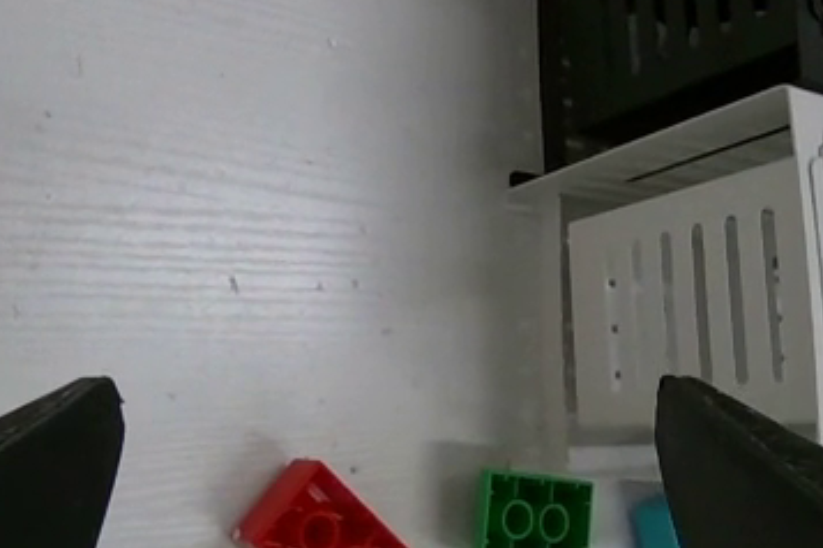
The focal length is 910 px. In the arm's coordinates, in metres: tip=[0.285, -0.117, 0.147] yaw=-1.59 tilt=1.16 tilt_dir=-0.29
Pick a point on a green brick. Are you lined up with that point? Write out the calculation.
Green brick: pixel (531, 514)
Spot straight below the gripper: (153, 432)
Error right in the picture: about 0.127 m
Error up in the picture: about -0.027 m
Picture right, in the arm's axes = (cos(yaw), sin(yaw)) = (cos(-1.59), sin(-1.59)) = (-0.019, -1.000)
Picture up, in the arm's axes = (-sin(yaw), cos(yaw)) = (1.000, -0.019)
Move = error right * picture right + error up * picture up = 0.127 * (-0.019, -1.000) + (-0.027) * (1.000, -0.019) = (-0.029, -0.126) m
Target = tip + move = (0.285, -0.117) + (-0.029, -0.126) = (0.256, -0.243) m
Distance to move = sqrt((-0.029)^2 + (-0.126)^2) = 0.129 m
Lined up (within 0.02 m)? 0.129 >= 0.02, so no
